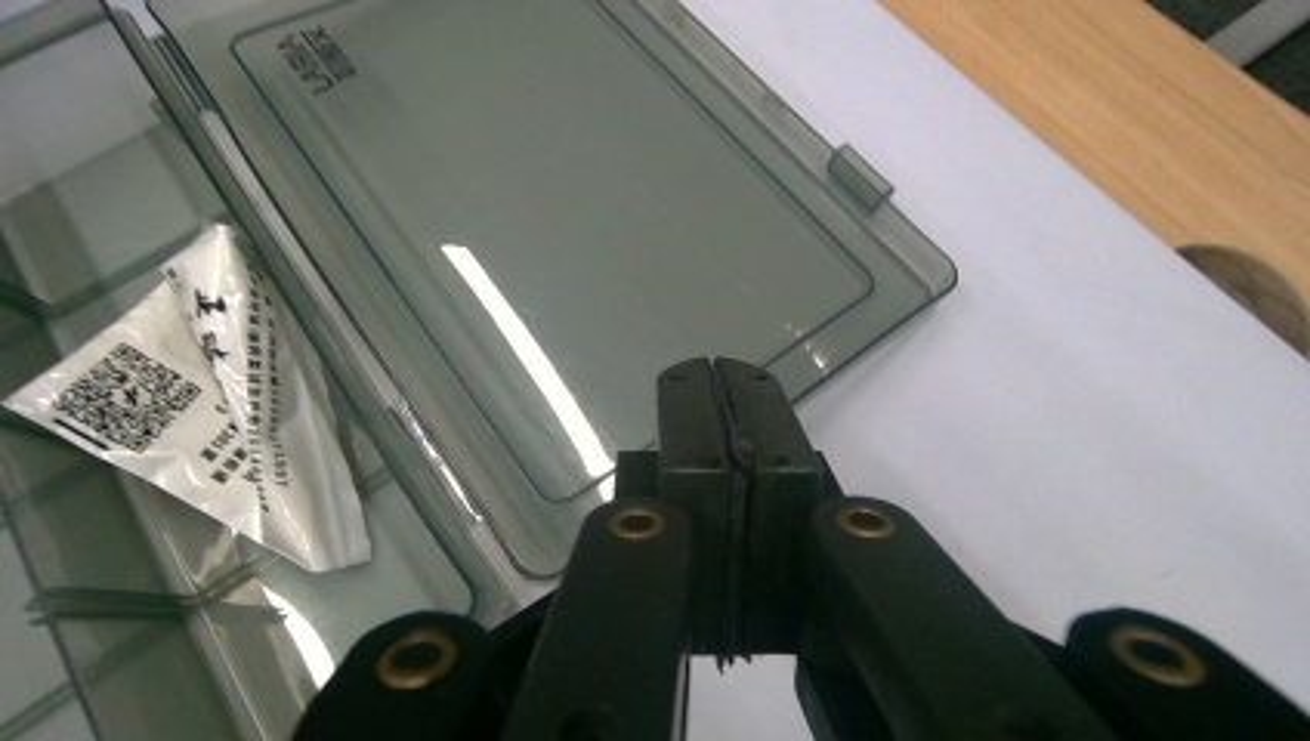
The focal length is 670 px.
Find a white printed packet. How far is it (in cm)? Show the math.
Pixel: (183, 396)
Edges: (121, 318), (334, 567)
Apparent size = √((334 − 121)² + (567 − 318)²) = 328 px
Actual size ≈ 8.1 cm
Depth = focal length × actual size / apparent size = 670 × 8.1 / 328 = 16.5 cm
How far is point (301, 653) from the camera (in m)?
0.156
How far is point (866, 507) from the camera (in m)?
0.074
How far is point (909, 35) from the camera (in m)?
0.220
